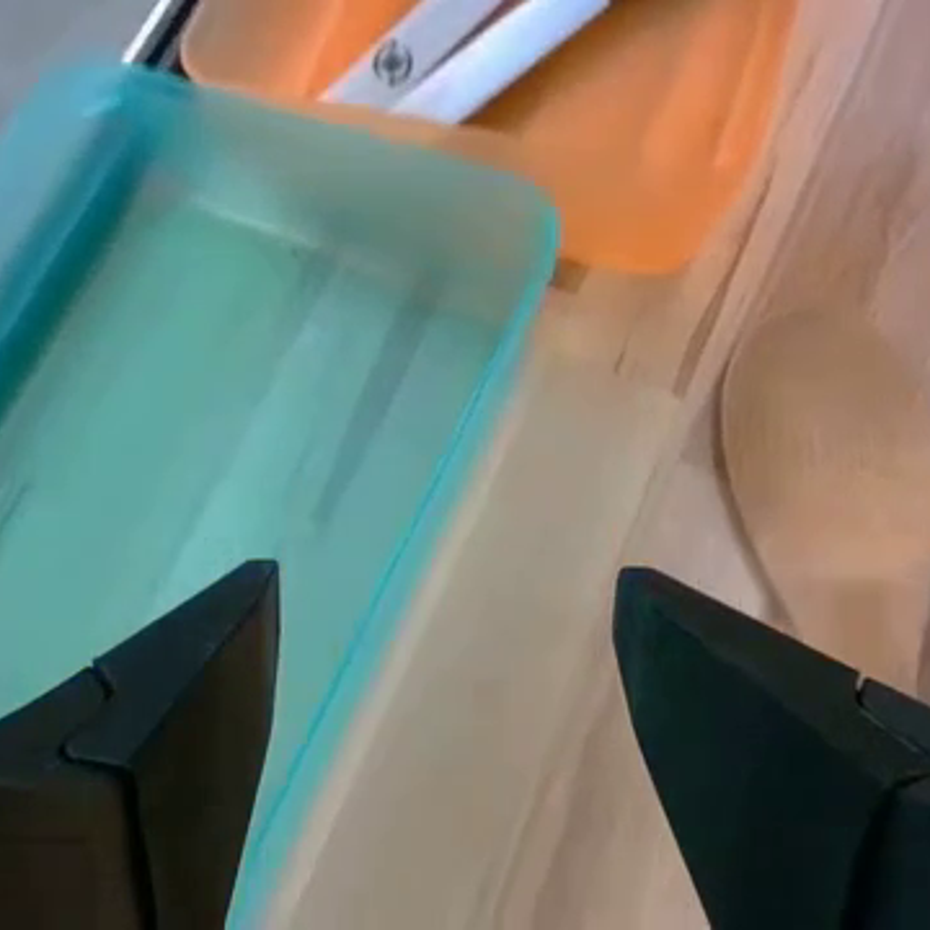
Operator: To move the teal bin at (x=171, y=388) farther from the frame's centre, would a left or right pan of the camera help?
Robot: Right.
Operator: I want a half-size crop that excludes the part of the teal bin at (x=171, y=388). Which half do I discard, right or left?
Robot: Left.
Operator: What sign is the orange bin at (x=631, y=125)'s horizontal offset from centre if leftward counts as positive, positive or negative?
Robot: Negative.
